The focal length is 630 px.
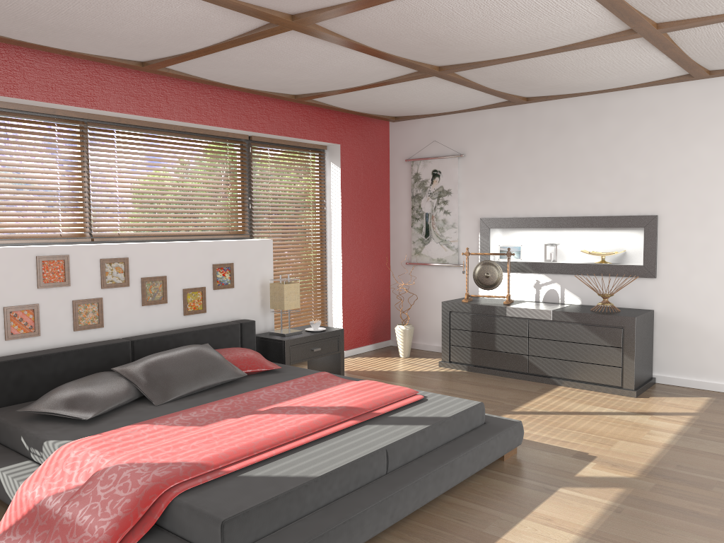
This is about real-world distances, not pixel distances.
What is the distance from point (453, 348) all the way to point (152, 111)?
322cm

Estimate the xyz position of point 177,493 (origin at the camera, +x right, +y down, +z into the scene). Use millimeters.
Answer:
(-686, 825, 2326)

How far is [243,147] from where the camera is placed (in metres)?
5.40

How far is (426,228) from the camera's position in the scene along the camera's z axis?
646 cm

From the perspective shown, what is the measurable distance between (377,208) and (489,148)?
1.32m

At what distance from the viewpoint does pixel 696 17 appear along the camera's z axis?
329 cm

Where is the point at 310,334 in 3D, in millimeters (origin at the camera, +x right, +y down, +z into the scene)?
(-419, 518, 5129)

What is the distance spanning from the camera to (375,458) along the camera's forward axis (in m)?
2.77

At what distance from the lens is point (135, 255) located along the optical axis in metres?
4.35

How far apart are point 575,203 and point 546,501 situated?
3.19 metres

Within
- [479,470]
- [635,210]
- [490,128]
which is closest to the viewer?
[479,470]

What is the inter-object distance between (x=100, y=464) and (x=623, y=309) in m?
4.12

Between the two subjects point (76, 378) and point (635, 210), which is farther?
point (635, 210)

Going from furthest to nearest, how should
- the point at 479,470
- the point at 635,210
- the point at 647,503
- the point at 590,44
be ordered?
the point at 635,210
the point at 590,44
the point at 479,470
the point at 647,503

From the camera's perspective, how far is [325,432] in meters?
2.98

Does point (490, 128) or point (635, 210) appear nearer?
point (635, 210)

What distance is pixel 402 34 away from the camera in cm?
341

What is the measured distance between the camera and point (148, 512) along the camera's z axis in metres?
2.30

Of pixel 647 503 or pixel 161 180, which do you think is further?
pixel 161 180

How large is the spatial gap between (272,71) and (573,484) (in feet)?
10.0

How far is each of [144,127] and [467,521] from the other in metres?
3.60

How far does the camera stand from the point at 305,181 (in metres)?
6.08

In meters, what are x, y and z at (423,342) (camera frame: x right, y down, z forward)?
(0.65, 0.75, 6.59)
